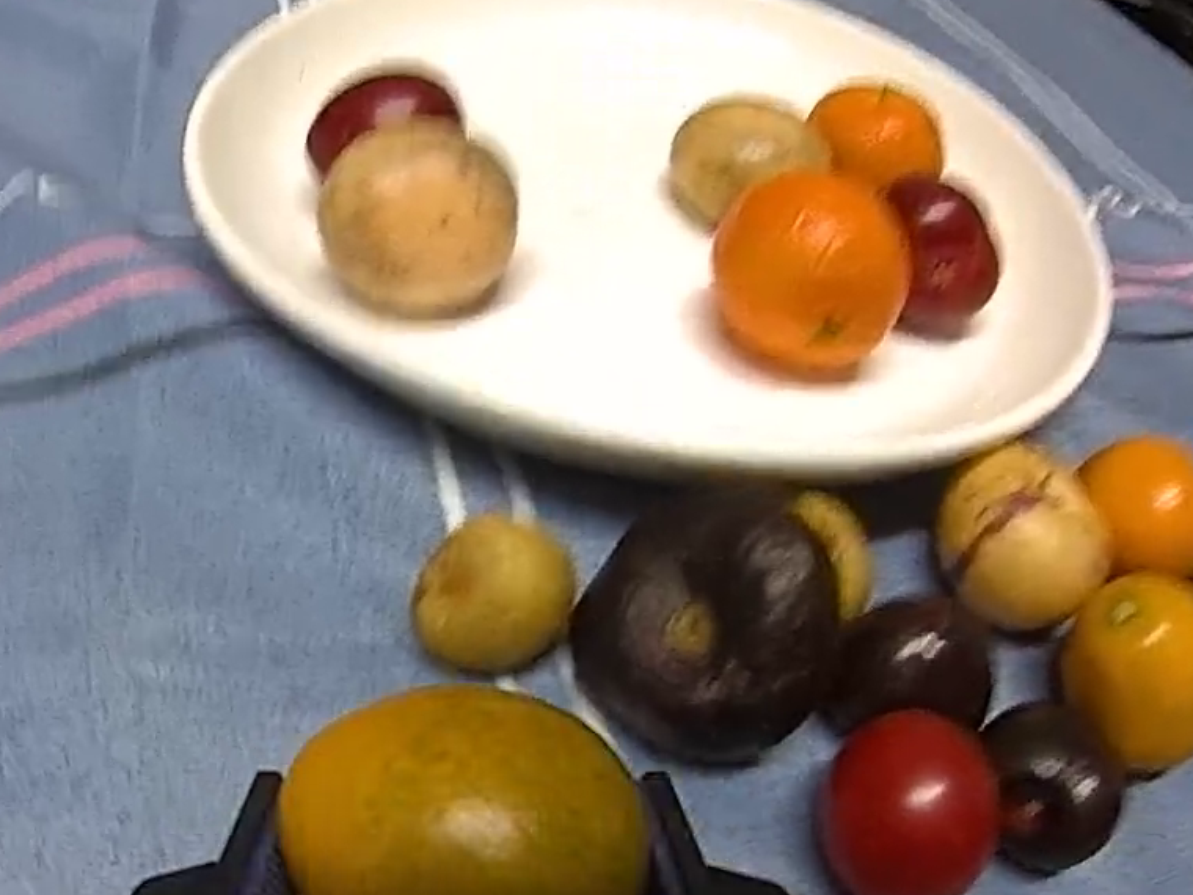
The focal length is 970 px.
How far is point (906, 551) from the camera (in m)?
0.192
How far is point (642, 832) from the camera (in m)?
0.101
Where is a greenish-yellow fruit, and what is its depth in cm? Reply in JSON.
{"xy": [460, 839], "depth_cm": 9.1}
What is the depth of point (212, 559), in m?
0.185
